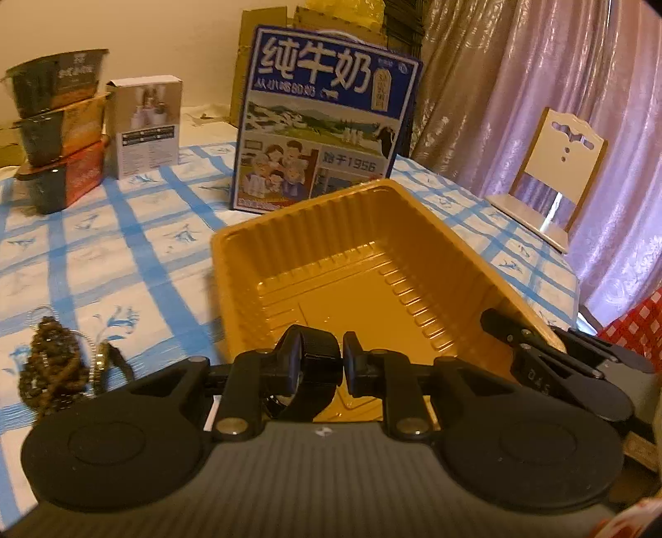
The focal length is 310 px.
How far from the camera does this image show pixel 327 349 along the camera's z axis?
0.419 ft

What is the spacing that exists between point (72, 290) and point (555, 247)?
4.383ft

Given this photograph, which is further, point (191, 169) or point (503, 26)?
point (503, 26)

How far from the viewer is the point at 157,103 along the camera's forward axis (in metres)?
0.448

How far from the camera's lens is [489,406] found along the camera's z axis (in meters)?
0.060

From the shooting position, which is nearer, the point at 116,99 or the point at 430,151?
the point at 116,99

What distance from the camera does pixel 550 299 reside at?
0.443 m

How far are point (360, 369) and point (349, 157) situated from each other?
365 millimetres

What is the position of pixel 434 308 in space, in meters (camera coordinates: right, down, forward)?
(0.113, 0.046, 0.294)

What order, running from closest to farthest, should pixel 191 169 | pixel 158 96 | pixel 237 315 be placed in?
pixel 237 315 < pixel 158 96 < pixel 191 169

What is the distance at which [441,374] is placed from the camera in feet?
0.276

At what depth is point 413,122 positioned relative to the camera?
172.2cm

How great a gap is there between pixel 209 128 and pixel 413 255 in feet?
2.568

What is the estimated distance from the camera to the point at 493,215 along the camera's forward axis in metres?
0.718

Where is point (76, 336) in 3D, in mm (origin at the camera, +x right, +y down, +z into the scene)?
(-230, 70, 215)

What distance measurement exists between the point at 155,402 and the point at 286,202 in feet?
1.338

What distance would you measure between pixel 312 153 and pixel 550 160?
4.394 feet

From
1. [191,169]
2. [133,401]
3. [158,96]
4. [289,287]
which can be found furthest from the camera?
[191,169]

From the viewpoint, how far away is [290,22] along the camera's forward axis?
2.003ft

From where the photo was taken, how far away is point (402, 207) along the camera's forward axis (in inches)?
12.96

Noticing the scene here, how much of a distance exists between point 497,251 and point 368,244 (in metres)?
0.348

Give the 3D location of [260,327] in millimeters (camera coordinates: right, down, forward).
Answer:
(-55, 58, 266)

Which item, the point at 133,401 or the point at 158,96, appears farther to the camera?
the point at 158,96
